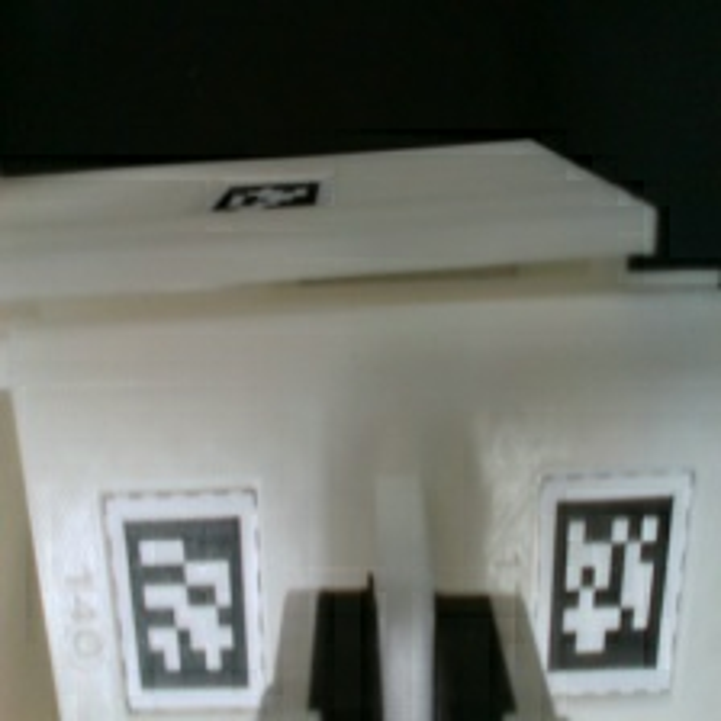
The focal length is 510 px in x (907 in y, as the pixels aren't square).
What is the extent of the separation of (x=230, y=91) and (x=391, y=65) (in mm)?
40

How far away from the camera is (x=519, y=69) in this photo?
0.417 ft

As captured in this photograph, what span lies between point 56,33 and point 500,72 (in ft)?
0.356

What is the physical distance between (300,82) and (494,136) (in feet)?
0.162

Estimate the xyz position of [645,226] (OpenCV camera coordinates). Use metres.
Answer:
(0.043, -0.011, 0.079)

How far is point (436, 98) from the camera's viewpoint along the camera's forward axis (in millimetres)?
128

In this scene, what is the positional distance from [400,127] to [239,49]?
4.1cm

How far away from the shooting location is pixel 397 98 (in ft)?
0.418

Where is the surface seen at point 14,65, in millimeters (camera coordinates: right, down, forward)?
(-86, -40, 124)

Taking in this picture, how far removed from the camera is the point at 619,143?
13.1cm

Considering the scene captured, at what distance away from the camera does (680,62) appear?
12.8 centimetres

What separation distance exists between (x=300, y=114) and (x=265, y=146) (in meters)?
0.010

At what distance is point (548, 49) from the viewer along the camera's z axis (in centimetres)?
12.7

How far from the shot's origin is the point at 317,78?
126 millimetres

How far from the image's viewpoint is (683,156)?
132 mm

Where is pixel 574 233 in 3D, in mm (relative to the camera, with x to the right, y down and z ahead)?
(32, -10, 78)

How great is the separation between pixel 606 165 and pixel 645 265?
0.020 m

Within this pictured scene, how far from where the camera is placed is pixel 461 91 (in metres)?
0.128
